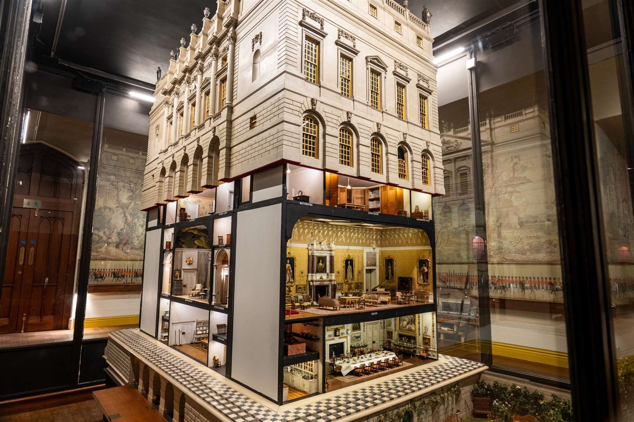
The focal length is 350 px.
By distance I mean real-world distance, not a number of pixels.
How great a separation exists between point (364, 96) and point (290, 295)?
613 centimetres

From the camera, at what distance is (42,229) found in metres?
6.69

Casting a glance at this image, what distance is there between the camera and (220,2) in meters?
11.4

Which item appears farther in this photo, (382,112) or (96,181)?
(96,181)

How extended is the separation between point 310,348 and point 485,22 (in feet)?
25.4

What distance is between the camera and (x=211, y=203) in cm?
1412

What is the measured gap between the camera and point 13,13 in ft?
6.66

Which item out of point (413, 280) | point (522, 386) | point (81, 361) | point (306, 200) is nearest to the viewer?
point (522, 386)

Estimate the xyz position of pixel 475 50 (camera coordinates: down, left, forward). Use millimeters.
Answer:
(-1542, -1527, 3400)

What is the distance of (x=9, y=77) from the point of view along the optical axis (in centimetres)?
204

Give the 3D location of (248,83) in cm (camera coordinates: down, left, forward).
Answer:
(-352, 189, 973)

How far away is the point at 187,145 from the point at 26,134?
873 cm

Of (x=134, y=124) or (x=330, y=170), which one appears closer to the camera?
(x=330, y=170)

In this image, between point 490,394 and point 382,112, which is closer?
point 490,394

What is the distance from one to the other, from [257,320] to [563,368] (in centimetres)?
729

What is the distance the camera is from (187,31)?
1250cm

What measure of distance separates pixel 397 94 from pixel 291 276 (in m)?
6.68

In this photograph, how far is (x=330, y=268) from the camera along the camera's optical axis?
1219 cm

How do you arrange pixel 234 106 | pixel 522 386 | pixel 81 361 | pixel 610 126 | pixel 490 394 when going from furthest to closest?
1. pixel 81 361
2. pixel 234 106
3. pixel 490 394
4. pixel 522 386
5. pixel 610 126

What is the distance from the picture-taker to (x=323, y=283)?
11.9m

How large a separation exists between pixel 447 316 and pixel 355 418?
285 cm

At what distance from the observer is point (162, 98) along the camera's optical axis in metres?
15.7

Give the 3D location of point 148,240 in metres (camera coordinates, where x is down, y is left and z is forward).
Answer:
(1.30, 7.39, 15.54)
